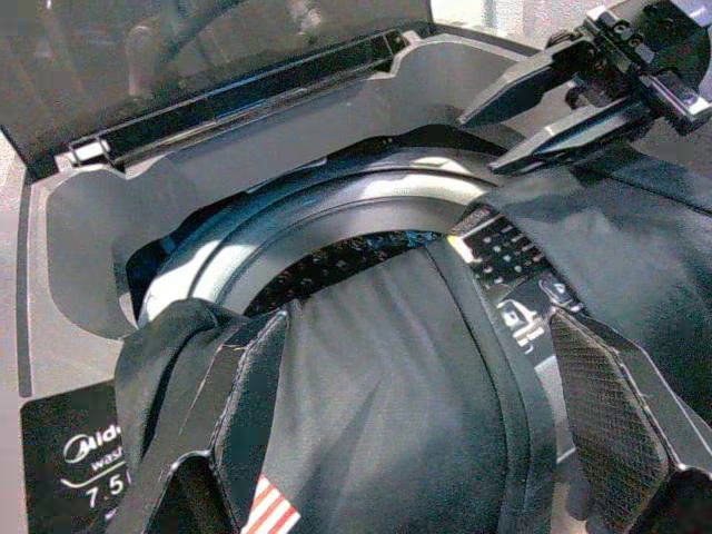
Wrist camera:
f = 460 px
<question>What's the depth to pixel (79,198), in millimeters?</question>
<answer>roughly 368mm</answer>
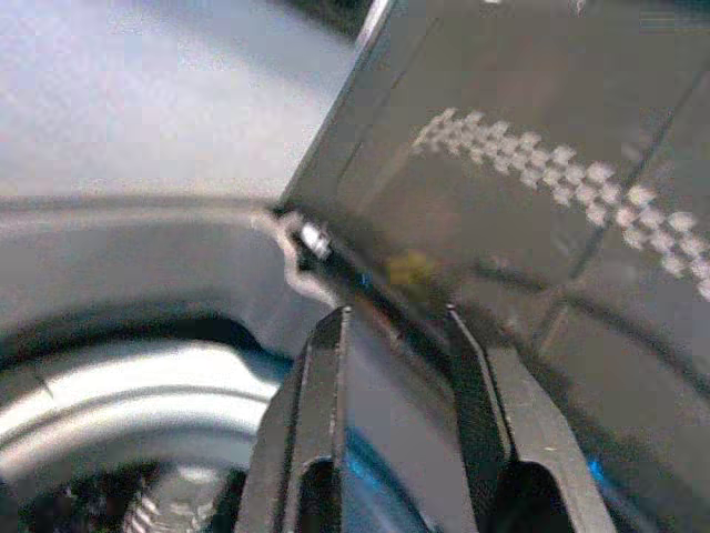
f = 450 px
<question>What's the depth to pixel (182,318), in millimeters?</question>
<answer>roughly 366mm</answer>
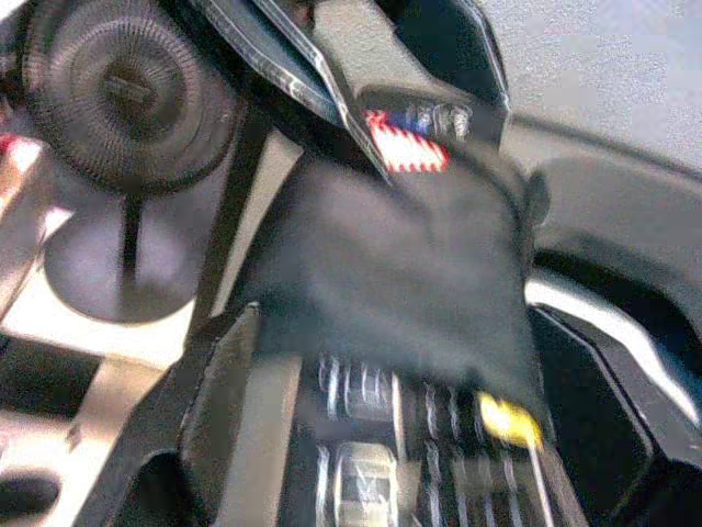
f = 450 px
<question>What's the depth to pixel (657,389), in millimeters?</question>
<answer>roughly 75mm</answer>
